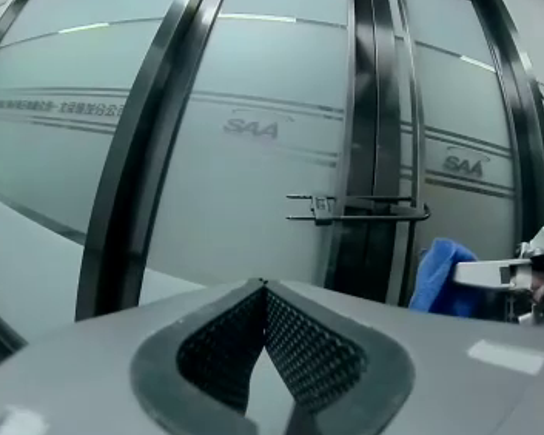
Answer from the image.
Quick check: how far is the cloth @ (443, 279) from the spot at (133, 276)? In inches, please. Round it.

approx. 33 inches

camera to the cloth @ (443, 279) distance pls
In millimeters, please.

approx. 267 millimeters

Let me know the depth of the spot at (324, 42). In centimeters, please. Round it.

approx. 78 centimeters

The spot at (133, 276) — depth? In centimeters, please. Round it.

approx. 74 centimeters

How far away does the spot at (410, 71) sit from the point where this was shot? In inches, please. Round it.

approx. 27 inches

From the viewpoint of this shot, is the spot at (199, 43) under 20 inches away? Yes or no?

no

